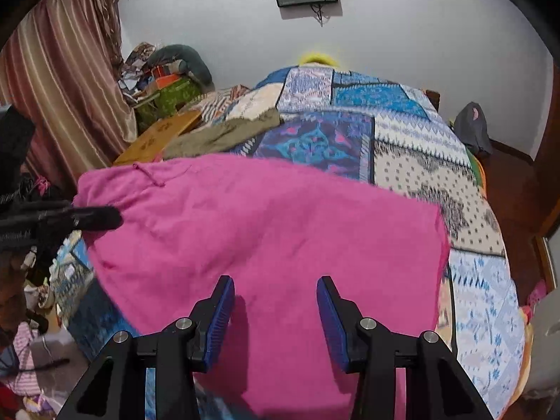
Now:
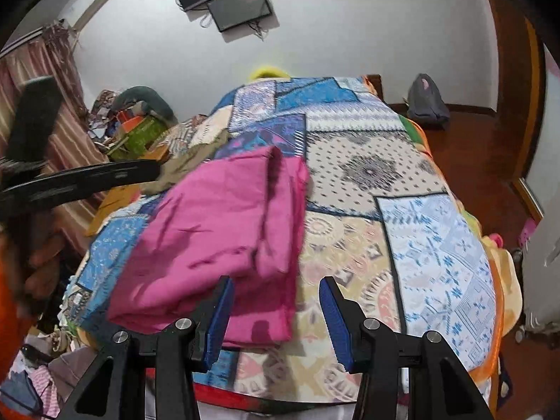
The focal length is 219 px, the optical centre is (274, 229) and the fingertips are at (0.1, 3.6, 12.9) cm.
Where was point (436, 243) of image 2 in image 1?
[492, 318]
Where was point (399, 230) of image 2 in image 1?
[463, 293]
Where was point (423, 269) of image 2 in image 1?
[478, 346]
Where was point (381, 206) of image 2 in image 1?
[449, 259]
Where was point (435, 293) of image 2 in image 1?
[481, 373]
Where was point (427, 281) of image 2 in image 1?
[478, 360]
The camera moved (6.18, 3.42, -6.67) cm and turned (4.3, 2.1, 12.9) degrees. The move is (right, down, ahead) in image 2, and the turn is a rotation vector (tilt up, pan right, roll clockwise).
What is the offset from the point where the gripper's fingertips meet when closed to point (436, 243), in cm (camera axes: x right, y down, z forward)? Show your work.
In image 1: (492, 318)
Lens distortion: too large to triangulate
Depth ≈ 19.8 cm
Right of the camera ≈ 18.5 cm
Down from the camera ≈ 1.7 cm
Offset = (right, down, depth) − fingertips = (18.5, 1.7, 19.8) − (0.1, 3.6, 12.9) = (18.4, -1.9, 6.9) cm
Is that point where the fingertips would close? no
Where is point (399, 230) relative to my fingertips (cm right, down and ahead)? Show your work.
In image 1: (463, 293)
Lens distortion: too large to triangulate
Depth ≈ 23.4 cm
Right of the camera ≈ 15.2 cm
Down from the camera ≈ 0.1 cm
Offset = (right, down, depth) − fingertips = (15.2, 0.1, 23.4) − (0.1, 3.6, 12.9) = (15.1, -3.5, 10.5) cm
Is that point where the fingertips would close? no
